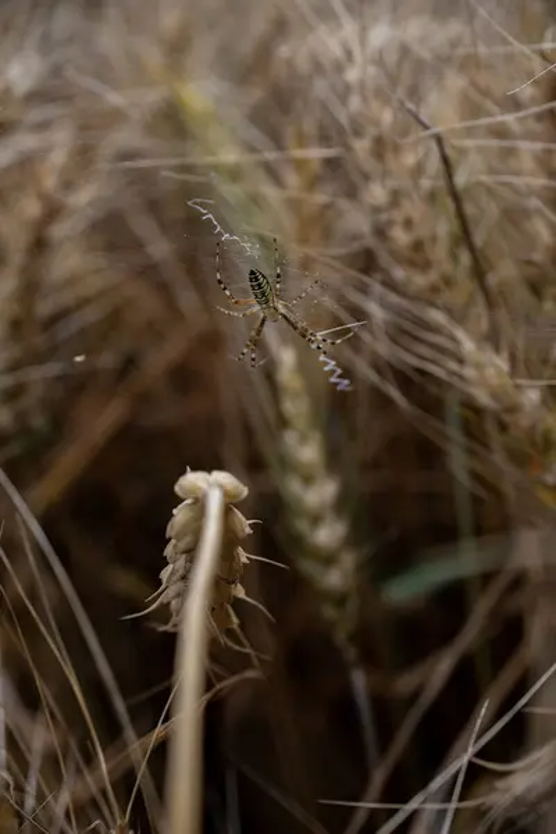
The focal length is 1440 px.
Give the depth of the spider at <271, 309> relative to the camera. Use inches. Round it.
=> It's 13 inches away.
will need to grip the spider at <271, 309>, how wide is it
Use inches. Round it.
=> 1 inch or so.
